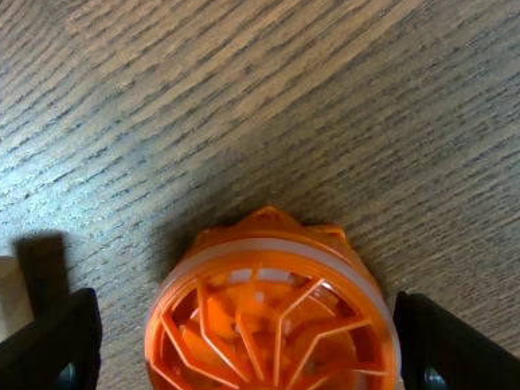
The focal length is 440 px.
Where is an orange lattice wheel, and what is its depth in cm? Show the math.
Pixel: (272, 324)
Opposite edges: (156, 300), (383, 300)
Apparent size = 383 - 156 = 227 px
Real size ≈ 4.4 cm
Depth = focal length * real size / apparent size = 440 * 4.4 / 227 = 8.5 cm
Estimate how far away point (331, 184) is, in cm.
10.0
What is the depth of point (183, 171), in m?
0.104
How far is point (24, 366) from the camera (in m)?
0.063
